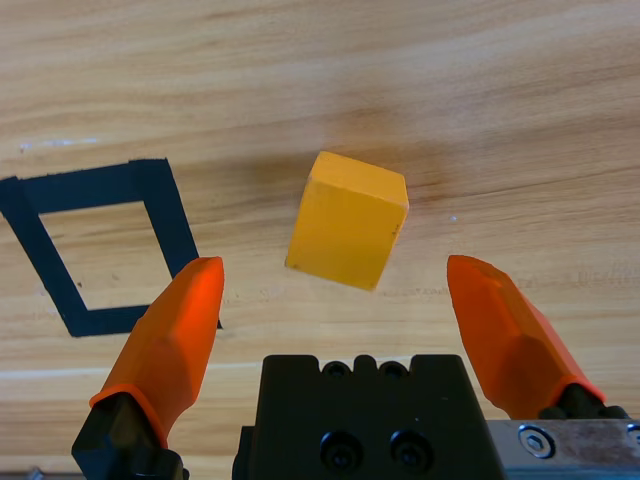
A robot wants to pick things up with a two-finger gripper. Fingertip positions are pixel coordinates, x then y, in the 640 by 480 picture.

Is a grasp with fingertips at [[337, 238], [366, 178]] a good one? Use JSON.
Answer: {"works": false, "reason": "too_narrow"}

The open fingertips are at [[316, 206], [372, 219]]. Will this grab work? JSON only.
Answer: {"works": false, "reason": "too_narrow"}

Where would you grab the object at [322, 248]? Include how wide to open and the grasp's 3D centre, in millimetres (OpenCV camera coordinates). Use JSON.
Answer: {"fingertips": [[280, 188], [411, 227]], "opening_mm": 61, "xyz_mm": [12, -18, 175]}

